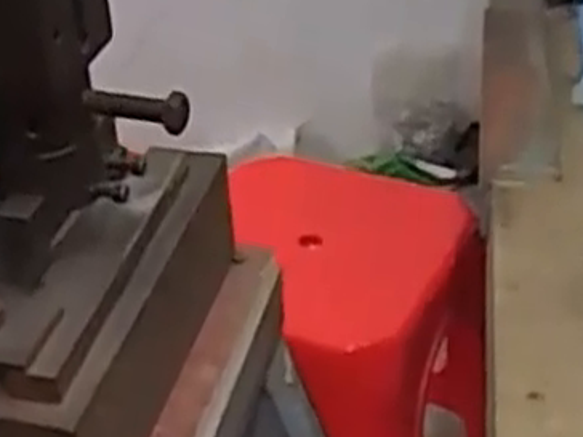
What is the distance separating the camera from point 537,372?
57.0 centimetres

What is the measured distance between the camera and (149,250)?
0.605 m

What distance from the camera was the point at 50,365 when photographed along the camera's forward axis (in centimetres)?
51.9

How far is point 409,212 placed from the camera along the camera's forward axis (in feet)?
3.598

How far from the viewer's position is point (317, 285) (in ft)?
3.565

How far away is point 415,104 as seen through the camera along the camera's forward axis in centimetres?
164.1

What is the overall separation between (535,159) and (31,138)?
338 mm

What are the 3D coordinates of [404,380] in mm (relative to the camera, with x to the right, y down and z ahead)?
(102, 146, 1054)

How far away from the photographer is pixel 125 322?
0.568 m

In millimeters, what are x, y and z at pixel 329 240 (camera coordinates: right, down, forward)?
(36, 21, 1110)

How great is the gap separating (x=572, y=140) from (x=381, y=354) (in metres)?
0.350

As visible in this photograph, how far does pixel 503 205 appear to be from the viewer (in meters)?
0.699

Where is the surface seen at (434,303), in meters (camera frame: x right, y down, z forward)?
(0.125, 0.074, 1.013)

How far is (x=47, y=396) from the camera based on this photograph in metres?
0.518

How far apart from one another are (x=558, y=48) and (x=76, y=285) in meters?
0.418
